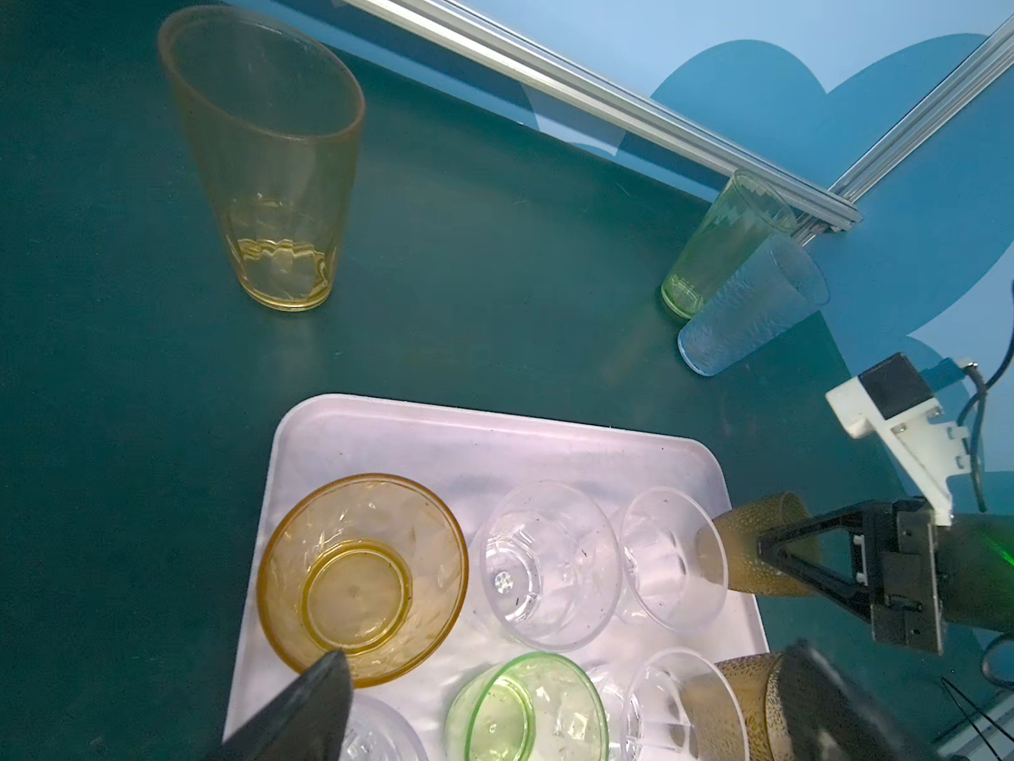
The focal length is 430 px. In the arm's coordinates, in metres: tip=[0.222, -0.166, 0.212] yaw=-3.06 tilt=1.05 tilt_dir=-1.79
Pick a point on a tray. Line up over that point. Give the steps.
Tray: pixel (469, 452)
Going straight down, the gripper lands at: (402, 674)
Error right in the image ~ 0.024 m
Error up in the image ~ 0.131 m
Image right, in the arm's axes = (cos(yaw), sin(yaw)) = (cos(-3.06), sin(-3.06)) = (-0.997, -0.082)
Image up, in the arm's axes = (-sin(yaw), cos(yaw)) = (0.082, -0.997)
Move = error right * image right + error up * image up = 0.024 * (-0.997, -0.082) + 0.131 * (0.082, -0.997) = (-0.013, -0.133) m
Goal = tip + move = (0.222, -0.166) + (-0.013, -0.133) = (0.209, -0.299) m
Distance to move = sqrt((-0.013)**2 + (-0.133)**2) = 0.134 m
Lined up before moving (within 0.02 m)? 0.134 >= 0.02, so no
